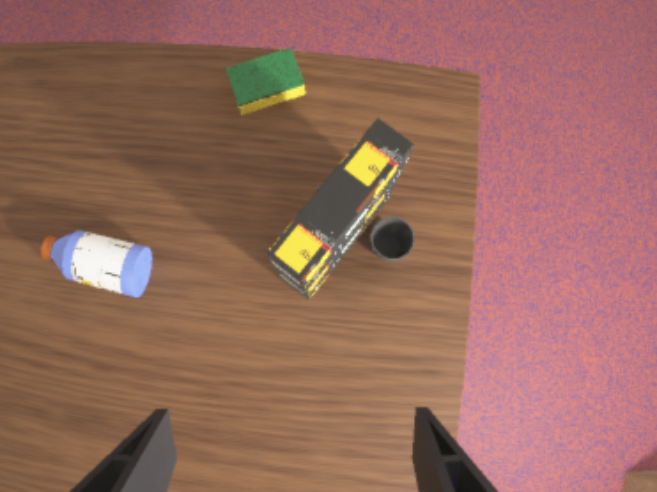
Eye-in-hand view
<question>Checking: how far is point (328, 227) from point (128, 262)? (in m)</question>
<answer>0.264</answer>
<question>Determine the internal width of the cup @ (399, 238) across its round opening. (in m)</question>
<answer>0.046</answer>
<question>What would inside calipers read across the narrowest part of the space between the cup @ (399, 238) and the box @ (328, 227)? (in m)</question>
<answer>0.010</answer>
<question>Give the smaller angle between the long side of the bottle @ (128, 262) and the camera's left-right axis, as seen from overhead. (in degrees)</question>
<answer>13</answer>
